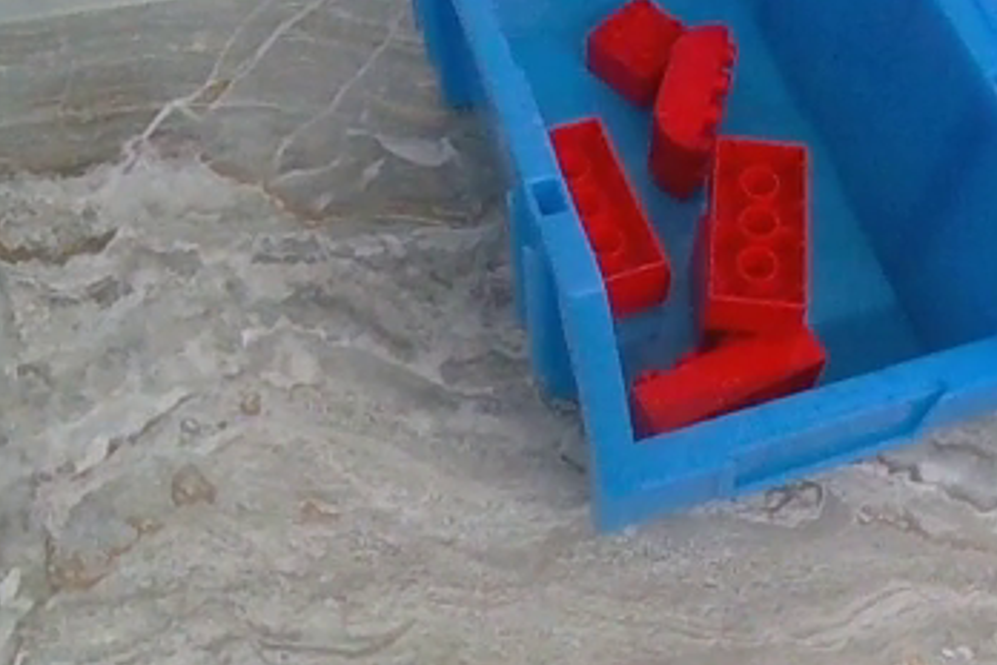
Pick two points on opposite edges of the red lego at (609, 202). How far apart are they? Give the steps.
Real size: about 6.7 cm
Endpoints: (580, 122), (647, 305)
Size in the image = sqrt((647 - 580)^2 + (305 - 122)^2) = 195 px
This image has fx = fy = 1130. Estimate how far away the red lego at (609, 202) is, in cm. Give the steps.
Distance = focal length * real size / size in the image = 1130 * 6.7 / 195 = 38.8 cm
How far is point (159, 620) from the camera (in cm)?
35.2
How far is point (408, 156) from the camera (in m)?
0.440
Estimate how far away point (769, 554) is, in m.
0.377
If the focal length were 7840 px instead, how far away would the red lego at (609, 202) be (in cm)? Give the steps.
Distance = focal length * real size / size in the image = 7840 * 6.7 / 195 = 269.4 cm
